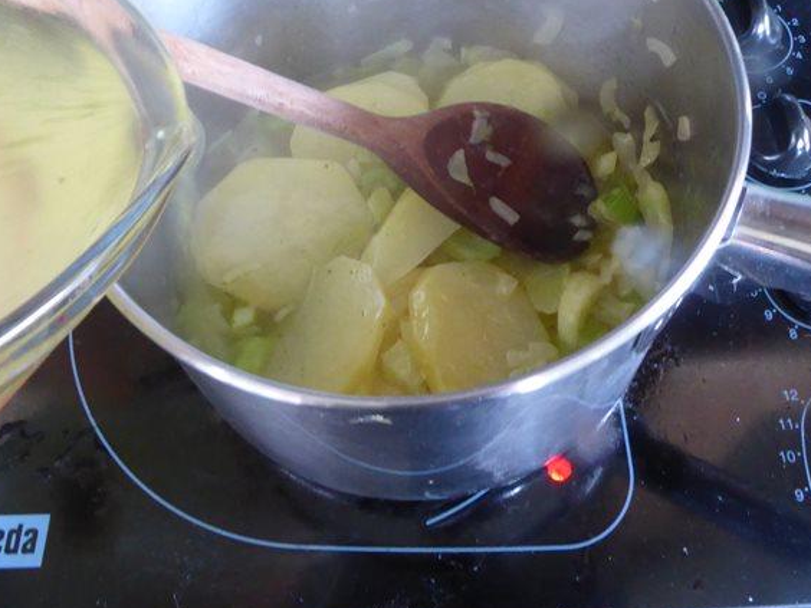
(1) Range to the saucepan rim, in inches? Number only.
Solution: 14.6
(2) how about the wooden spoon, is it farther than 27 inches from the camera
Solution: No
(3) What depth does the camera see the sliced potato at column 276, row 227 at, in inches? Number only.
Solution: 19.3
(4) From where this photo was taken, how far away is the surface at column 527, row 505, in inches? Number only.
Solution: 17.6
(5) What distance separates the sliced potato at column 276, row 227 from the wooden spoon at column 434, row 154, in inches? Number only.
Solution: 2.4
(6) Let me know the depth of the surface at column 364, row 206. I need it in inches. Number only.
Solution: 20.0
